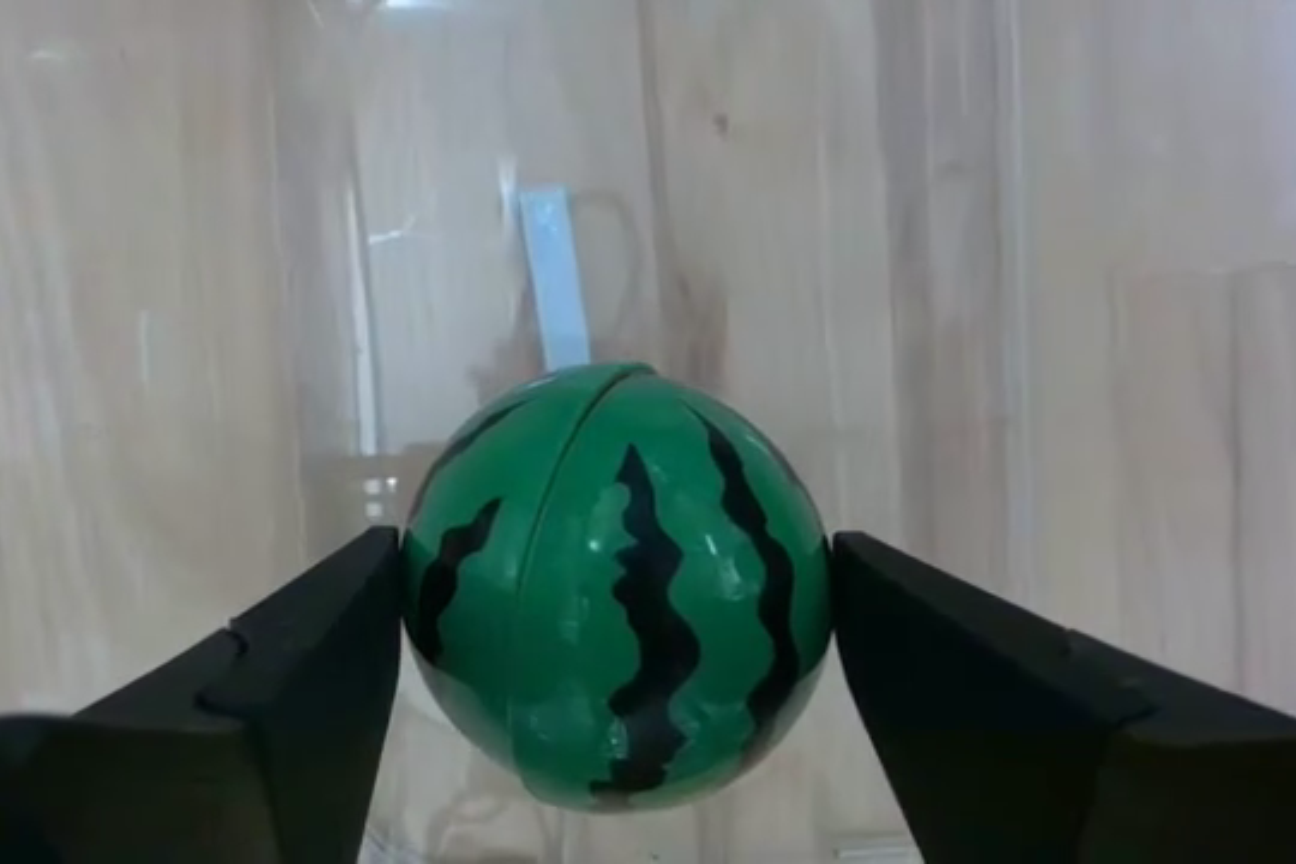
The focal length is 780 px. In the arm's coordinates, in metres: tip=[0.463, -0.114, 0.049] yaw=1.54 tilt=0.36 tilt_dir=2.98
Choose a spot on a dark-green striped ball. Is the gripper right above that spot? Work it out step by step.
Dark-green striped ball: at (615, 610)
Going straight down, the gripper lands at: (634, 574)
Error right in the picture ≈ -0.005 m
Error up in the picture ≈ 0.000 m
Picture right, in the arm's axes = (cos(yaw), sin(yaw)) = (cos(1.54), sin(1.54)) = (0.031, 1.000)
Picture up, in the arm's axes = (-sin(yaw), cos(yaw)) = (-1.000, 0.031)
Move = error right × picture right + error up × picture up = -0.005 × (0.031, 1.000) + 0.000 × (-1.000, 0.031) = (0.000, -0.005) m
Goal = tip + move = (0.463, -0.114) + (0.000, -0.005) = (0.463, -0.119) m
Distance to move = √(0.000² + (-0.005)²) = 0.005 m
Lined up (within 0.02 m)? 0.005 < 0.02, so yes
